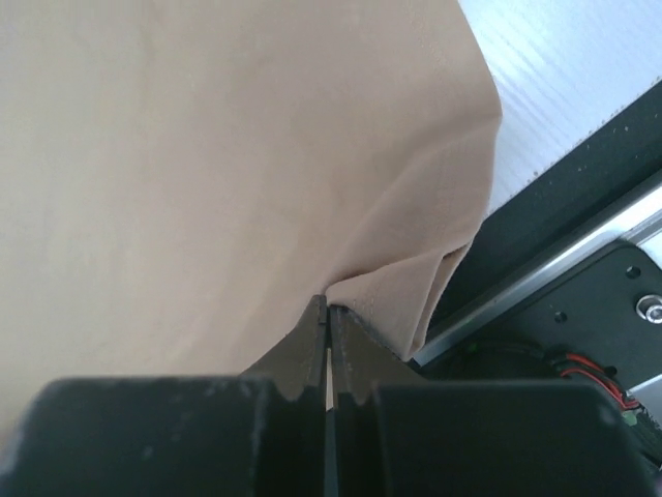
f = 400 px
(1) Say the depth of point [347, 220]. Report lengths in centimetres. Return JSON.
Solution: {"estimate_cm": 23.7}
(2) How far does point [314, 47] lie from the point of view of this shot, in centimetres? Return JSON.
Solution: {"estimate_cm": 21.0}
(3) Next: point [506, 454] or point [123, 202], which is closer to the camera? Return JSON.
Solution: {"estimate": "point [506, 454]"}
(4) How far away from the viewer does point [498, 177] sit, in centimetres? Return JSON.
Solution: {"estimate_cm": 20.9}
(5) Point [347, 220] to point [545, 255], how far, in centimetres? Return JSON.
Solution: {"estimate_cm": 11.2}
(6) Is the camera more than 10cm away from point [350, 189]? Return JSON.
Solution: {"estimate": true}
